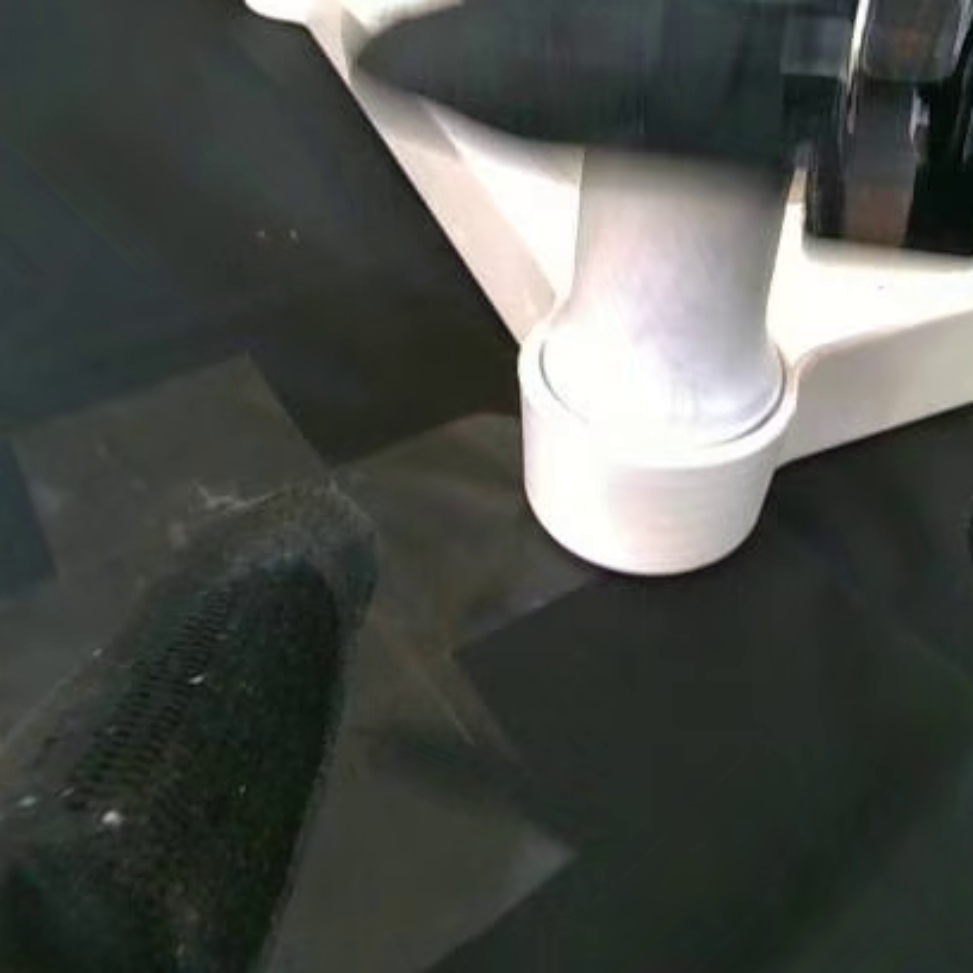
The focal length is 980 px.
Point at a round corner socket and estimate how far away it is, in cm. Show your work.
Pixel: (637, 506)
Edges: (522, 434), (767, 486)
Size in the image = sqrt((767 - 522)**2 + (486 - 434)**2) = 250 px
Physical size ~ 5.6 cm
Distance = focal length * physical size / size in the image = 980 * 5.6 / 250 = 22.0 cm
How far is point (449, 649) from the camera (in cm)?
21.0
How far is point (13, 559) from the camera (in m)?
0.214
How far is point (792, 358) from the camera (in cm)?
22.6
